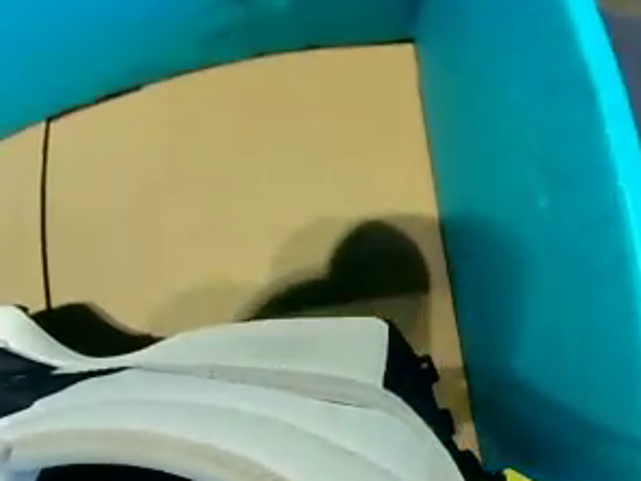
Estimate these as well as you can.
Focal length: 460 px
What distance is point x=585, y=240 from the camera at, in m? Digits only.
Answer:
0.088
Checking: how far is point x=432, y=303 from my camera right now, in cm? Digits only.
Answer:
20.1
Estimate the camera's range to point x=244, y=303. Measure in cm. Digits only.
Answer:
20.6
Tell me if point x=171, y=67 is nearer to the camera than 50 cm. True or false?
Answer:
true
